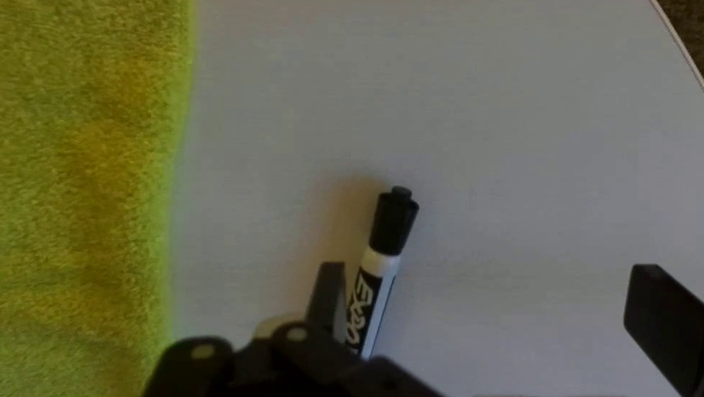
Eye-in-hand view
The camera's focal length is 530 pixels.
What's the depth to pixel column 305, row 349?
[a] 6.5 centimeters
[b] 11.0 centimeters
b
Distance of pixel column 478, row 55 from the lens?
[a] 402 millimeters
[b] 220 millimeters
b
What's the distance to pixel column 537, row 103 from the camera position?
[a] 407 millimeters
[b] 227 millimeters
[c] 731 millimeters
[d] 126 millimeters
b
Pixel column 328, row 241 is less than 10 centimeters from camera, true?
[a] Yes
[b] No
b
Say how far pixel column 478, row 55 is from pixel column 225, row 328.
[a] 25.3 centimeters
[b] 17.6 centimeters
b
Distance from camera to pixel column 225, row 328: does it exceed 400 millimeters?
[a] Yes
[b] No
b
